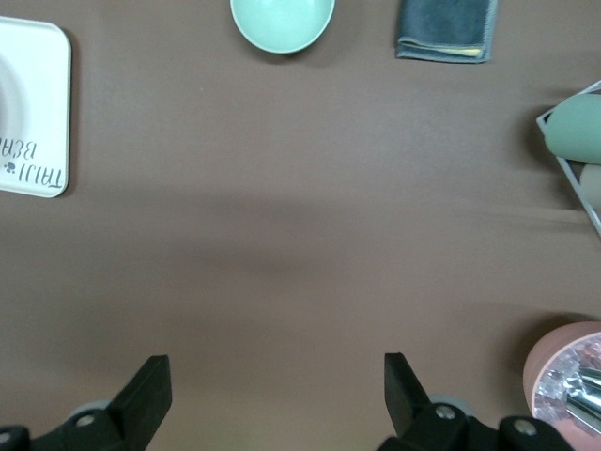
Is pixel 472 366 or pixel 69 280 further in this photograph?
pixel 69 280

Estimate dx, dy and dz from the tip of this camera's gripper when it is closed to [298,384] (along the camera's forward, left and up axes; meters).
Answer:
(0.441, -0.003, -0.203)

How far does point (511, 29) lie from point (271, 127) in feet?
1.145

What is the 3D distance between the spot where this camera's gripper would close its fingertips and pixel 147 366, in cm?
5.6

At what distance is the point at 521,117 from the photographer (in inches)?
19.55

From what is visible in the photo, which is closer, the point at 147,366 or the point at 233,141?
the point at 147,366

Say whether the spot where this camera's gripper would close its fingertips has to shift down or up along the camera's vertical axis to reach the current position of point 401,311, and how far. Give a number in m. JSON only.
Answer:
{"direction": "down", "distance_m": 0.071}

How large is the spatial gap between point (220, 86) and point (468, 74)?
35.3 cm

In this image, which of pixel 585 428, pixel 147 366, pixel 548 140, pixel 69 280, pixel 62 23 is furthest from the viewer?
pixel 69 280

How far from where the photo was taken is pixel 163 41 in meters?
0.537

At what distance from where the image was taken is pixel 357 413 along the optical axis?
60.0 cm

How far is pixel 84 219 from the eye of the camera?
0.601 m

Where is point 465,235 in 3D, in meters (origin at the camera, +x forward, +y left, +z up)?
(0.532, -0.239, -0.012)

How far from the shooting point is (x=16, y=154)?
1.942 ft

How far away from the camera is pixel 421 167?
524 mm

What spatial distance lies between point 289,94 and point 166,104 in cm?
19.0

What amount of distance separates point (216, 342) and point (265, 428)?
0.176 meters

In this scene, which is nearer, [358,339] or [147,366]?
[147,366]

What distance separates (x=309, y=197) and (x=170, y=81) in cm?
27.4

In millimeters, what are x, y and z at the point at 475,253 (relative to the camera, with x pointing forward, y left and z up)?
(534, -255, -39)

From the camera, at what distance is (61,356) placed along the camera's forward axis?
65.2 centimetres

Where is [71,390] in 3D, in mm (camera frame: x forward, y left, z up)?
(662, 425, -301)

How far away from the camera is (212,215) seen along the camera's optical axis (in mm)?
573

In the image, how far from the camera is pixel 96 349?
2.101 ft

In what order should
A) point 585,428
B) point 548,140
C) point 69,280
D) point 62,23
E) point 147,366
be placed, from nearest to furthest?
point 147,366 → point 548,140 → point 585,428 → point 62,23 → point 69,280

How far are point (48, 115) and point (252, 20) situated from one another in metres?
0.361

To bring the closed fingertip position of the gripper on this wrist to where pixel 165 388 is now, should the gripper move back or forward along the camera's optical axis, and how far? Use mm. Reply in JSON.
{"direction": "back", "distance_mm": 20}
